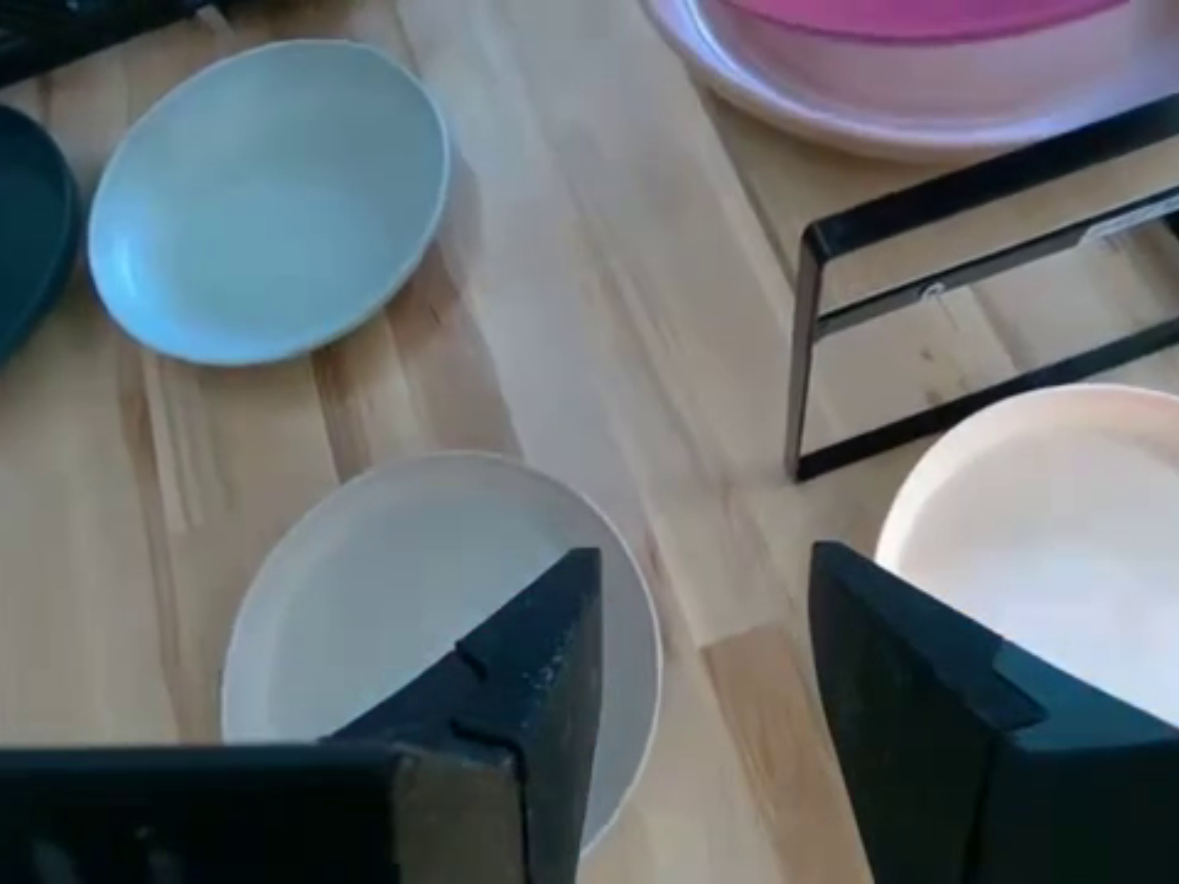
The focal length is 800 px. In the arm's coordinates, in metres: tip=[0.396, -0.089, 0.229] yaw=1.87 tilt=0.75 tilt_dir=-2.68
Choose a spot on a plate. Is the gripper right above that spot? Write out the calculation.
Plate: pixel (1106, 519)
Going straight down, the gripper lands at: (745, 699)
Offset right in the image ≈ 0.152 m
Offset up in the image ≈ 0.069 m
Image right, in the arm's axes = (cos(yaw), sin(yaw)) = (cos(1.87), sin(1.87)) = (-0.295, 0.956)
Image up, in the arm's axes = (-sin(yaw), cos(yaw)) = (-0.956, -0.295)
Move = offset right × image right + offset up × image up = 0.152 × (-0.295, 0.956) + 0.069 × (-0.956, -0.295) = (-0.111, 0.125) m
New position = tip + move = (0.396, -0.089) + (-0.111, 0.125) = (0.285, 0.036) m
Distance to move = √((-0.111)² + 0.125²) = 0.167 m
Lined up (within 0.02 m)? 0.167 ≥ 0.02, so no
